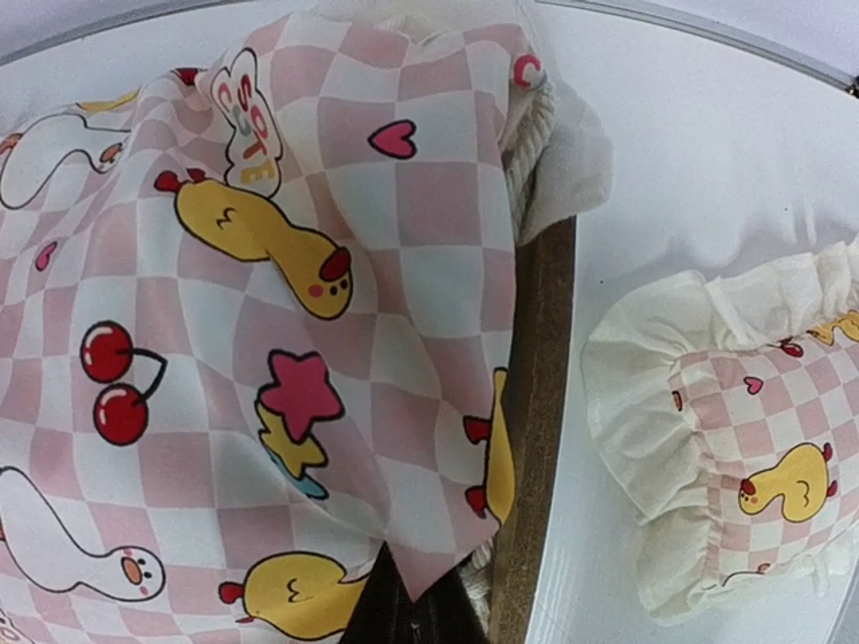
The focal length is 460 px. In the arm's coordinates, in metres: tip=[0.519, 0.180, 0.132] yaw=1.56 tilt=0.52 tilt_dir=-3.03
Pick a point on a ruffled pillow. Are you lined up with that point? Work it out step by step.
Ruffled pillow: pixel (725, 443)
Going straight down, the gripper lands at: (435, 440)
Gap right in the picture ≈ 0.132 m
Gap up in the picture ≈ 0.000 m
Picture right, in the arm's axes = (cos(yaw), sin(yaw)) = (cos(1.56), sin(1.56)) = (0.011, 1.000)
Picture up, in the arm's axes = (-sin(yaw), cos(yaw)) = (-1.000, 0.011)
Move = gap right · picture right + gap up · picture up = 0.132 · (0.011, 1.000) + 0.000 · (-1.000, 0.011) = (0.001, 0.132) m
Goal = tip + move = (0.519, 0.180) + (0.001, 0.132) = (0.520, 0.312) m
Distance to move = √(0.001² + 0.132²) = 0.132 m
Lined up (within 0.02 m)? 0.132 ≥ 0.02, so no
